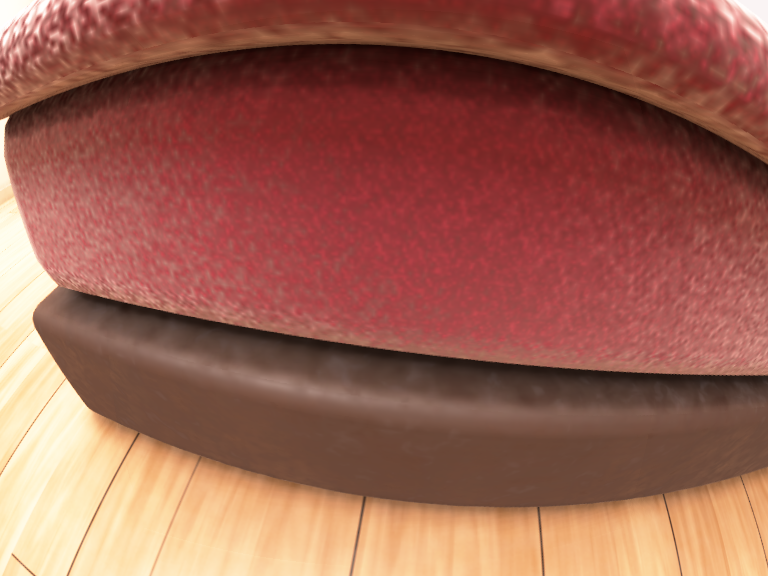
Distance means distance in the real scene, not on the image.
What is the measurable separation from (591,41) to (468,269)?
0.575ft

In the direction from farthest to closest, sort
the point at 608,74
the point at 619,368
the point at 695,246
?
1. the point at 619,368
2. the point at 695,246
3. the point at 608,74

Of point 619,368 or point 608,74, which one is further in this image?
point 619,368

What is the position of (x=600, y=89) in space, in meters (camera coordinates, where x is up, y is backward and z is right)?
(0.132, -0.179, 0.144)

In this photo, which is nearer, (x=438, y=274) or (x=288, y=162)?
(x=288, y=162)

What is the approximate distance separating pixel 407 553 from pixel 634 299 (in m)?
0.43

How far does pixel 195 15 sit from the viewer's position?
0.366ft

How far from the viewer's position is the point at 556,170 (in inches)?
7.94

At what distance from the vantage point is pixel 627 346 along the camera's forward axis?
0.28 metres

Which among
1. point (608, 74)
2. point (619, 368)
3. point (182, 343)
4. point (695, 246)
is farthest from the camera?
point (182, 343)

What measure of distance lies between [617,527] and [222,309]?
2.199 ft

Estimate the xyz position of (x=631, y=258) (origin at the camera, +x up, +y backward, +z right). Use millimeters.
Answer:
(23, -227, 191)

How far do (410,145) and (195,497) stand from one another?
564 millimetres

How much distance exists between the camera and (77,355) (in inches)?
14.67

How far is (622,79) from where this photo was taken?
0.12 metres

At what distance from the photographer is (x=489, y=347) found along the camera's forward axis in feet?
0.98

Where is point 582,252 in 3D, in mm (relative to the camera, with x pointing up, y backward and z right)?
(26, -231, 146)

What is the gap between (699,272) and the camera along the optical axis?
0.725 feet

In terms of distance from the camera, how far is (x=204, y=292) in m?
0.30

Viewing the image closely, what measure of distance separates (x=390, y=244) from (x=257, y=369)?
7.89 inches

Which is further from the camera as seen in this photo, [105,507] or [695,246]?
[105,507]

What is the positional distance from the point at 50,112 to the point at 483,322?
468 mm

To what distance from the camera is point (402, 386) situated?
0.34 metres
